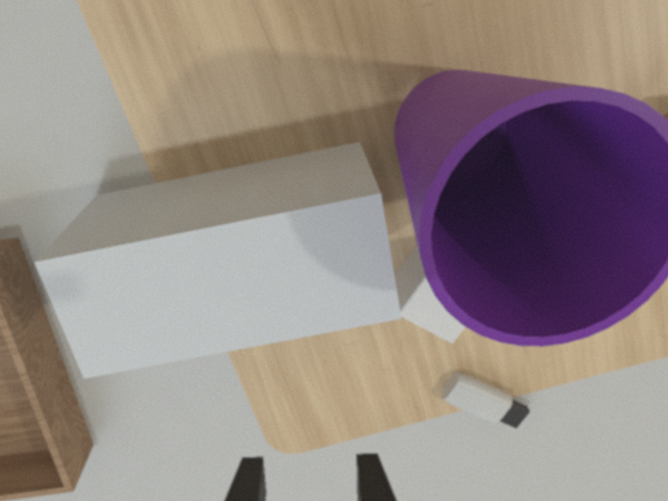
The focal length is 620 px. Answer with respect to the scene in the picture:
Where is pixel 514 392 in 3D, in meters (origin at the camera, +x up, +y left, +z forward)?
(-0.070, -0.089, 0.306)

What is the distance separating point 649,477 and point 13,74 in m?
0.361

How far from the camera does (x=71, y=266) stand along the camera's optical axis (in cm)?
19.3

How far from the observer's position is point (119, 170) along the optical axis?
24.9cm

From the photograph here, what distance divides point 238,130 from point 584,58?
13.8 centimetres

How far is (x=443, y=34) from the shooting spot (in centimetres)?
23.6

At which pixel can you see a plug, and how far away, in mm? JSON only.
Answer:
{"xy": [483, 400], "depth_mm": 295}

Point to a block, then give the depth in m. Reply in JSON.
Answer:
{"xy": [223, 262], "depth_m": 0.196}

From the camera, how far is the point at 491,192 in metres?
0.239

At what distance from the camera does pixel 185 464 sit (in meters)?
0.312

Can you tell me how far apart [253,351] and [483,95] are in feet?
0.563

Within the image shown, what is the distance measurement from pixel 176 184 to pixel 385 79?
0.092 meters

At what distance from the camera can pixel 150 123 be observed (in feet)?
0.795

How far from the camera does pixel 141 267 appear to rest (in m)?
0.195

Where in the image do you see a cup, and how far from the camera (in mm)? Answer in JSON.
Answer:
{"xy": [541, 202], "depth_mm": 213}

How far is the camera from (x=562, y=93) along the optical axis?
5.46 inches

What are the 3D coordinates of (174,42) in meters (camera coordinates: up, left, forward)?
(0.079, 0.060, 0.231)
